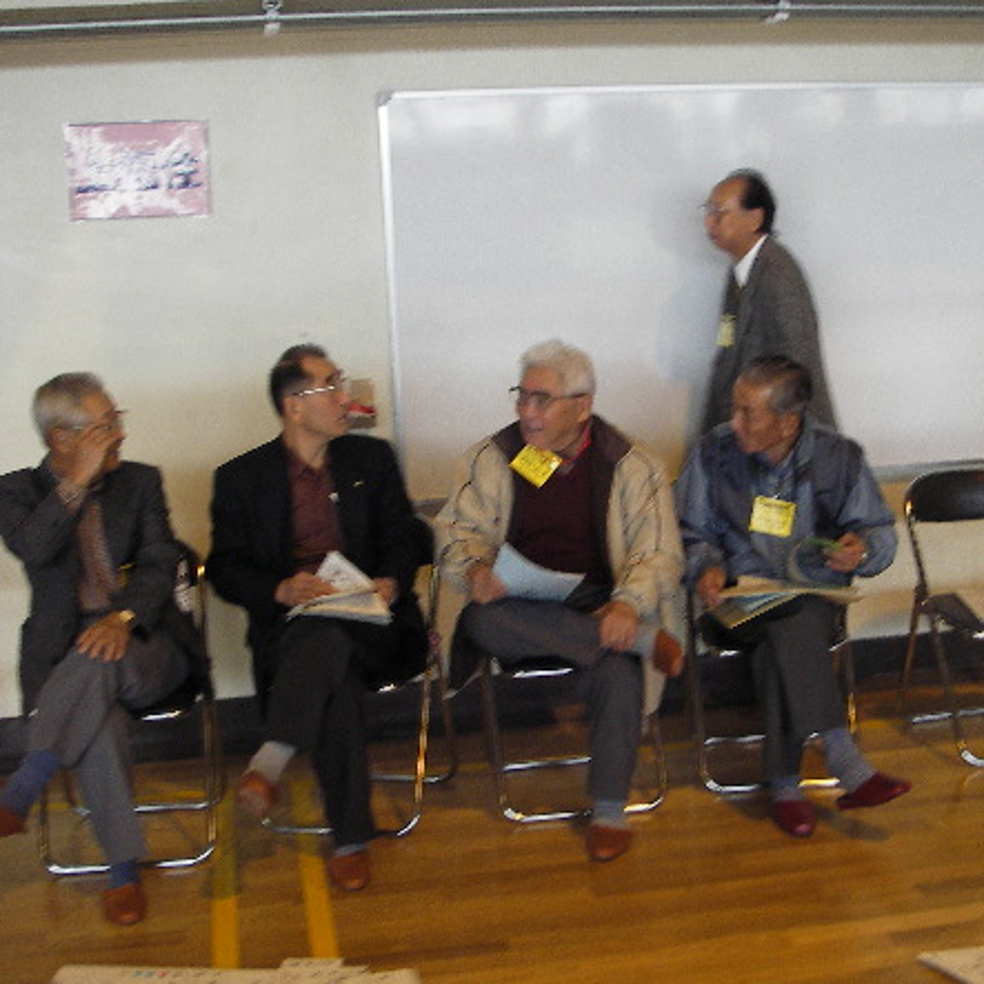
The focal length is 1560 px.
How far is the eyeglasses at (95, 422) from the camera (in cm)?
387.8
